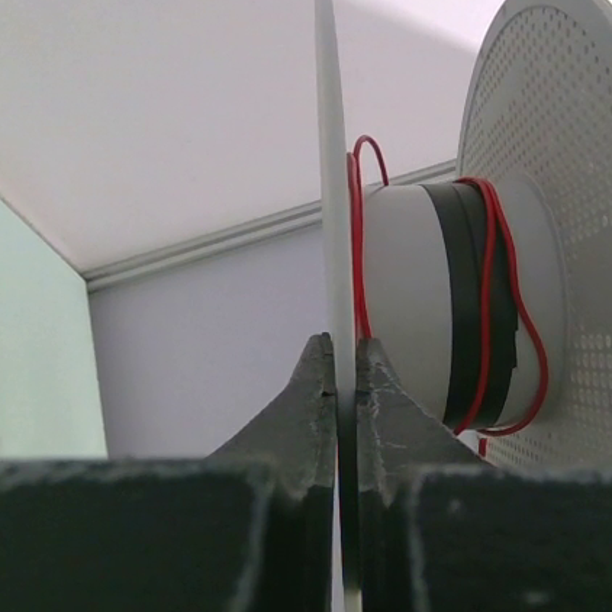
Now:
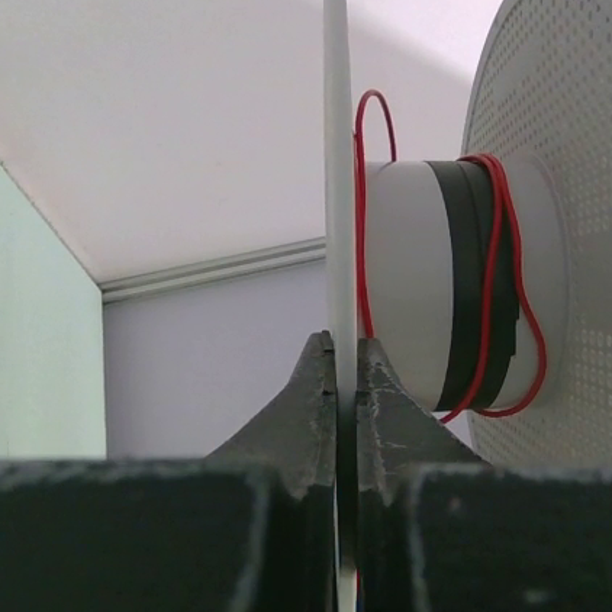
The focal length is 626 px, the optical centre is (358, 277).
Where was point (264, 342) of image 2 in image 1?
[253, 316]
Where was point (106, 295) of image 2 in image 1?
[90, 284]
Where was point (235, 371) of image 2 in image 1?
[227, 348]
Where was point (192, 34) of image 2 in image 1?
[139, 10]
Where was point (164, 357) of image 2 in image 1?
[155, 340]
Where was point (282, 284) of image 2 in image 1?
[265, 257]
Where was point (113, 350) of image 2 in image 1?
[104, 338]
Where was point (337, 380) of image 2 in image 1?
on the gripper
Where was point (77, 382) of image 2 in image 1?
[68, 372]
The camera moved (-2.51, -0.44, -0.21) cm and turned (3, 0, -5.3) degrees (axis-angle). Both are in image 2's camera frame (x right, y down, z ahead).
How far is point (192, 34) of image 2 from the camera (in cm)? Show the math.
Same point in image 1: (139, 10)
Lens distortion: small
Corrected for the turn = (139, 10) rotated by (-3, 0, 5.3) degrees = (167, 29)
Disparity in x = 167 - 192 = -25 px
Pixels from centre = 167 - 358 = -191 px
Depth = (focal length * move right - pixels from centre * move ahead) / disparity = (626 * (-2.51) - (-191) * (-0.21)) / (-25) = (-1571.26 - 40.11) / (-25) = -1611.37 / (-25) = 64.5 cm
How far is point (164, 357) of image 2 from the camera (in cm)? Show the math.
Same point in image 1: (155, 340)
Lens distortion: small
Corrected for the turn = (155, 340) rotated by (-3, 0, 5.3) degrees = (147, 354)
Disparity in x = 147 - 164 = -17 px
Pixels from centre = 147 - 358 = -211 px
Depth = (focal length * move right - pixels from centre * move ahead) / disparity = (626 * (-2.51) - (-211) * (-0.21)) / (-17) = (-1571.26 - 44.31) / (-17) = -1615.57 / (-17) = 95.0 cm
